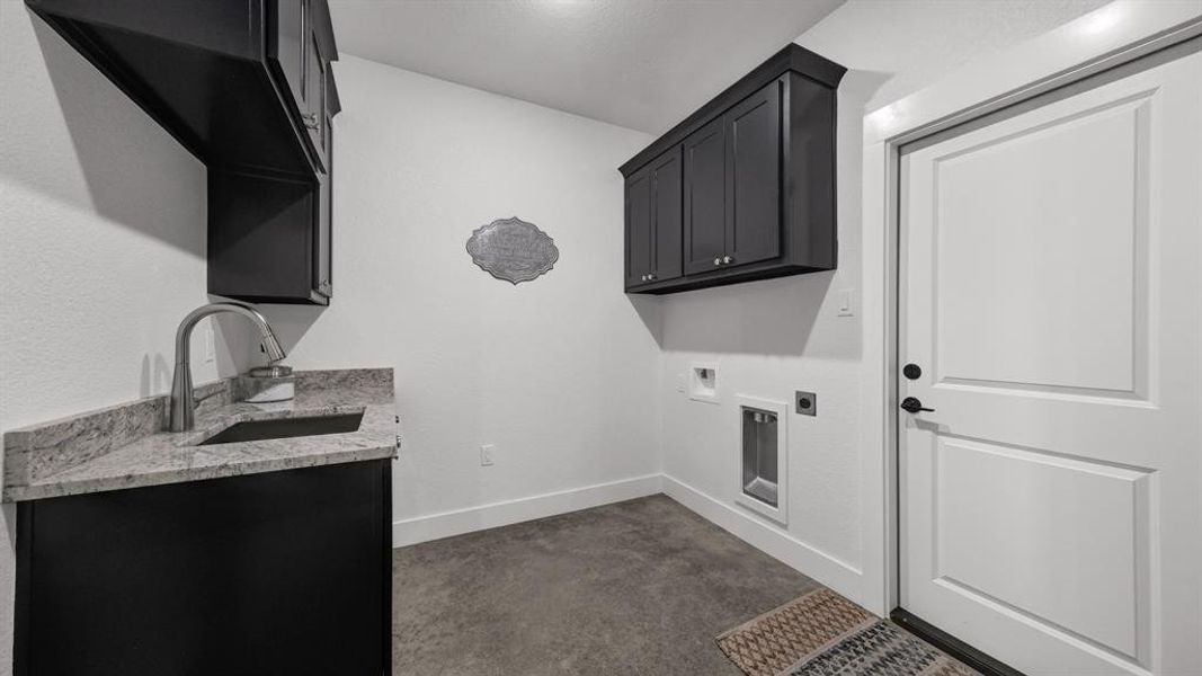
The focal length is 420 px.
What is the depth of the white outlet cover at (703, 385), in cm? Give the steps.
Opposite edges: (705, 362), (705, 402)
True size ≈ 26.4 cm
Apparent size = 402 − 362 = 40 px
Depth = focal length × true size / apparent size = 420 × 26.4 / 40 = 277.2 cm
